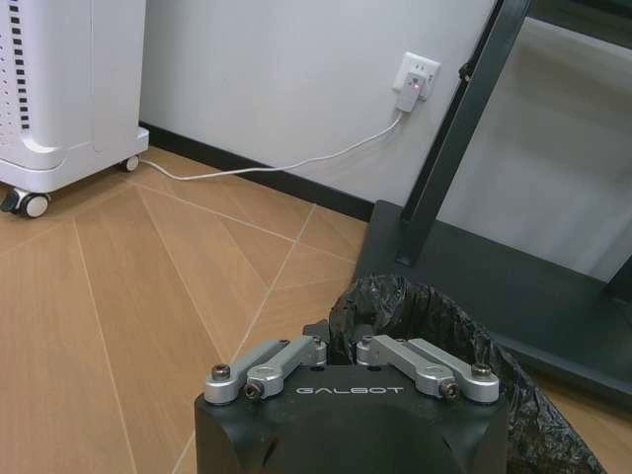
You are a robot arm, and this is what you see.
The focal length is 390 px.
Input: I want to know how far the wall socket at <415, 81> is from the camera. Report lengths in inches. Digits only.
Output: 35.2
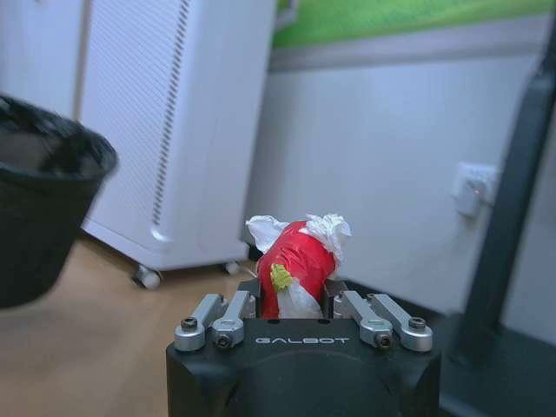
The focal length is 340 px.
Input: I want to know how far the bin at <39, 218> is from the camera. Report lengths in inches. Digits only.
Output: 17.3
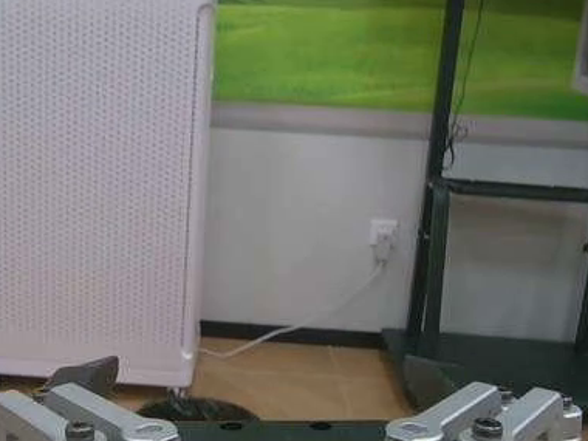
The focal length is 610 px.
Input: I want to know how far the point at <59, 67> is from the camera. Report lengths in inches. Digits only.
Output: 53.7
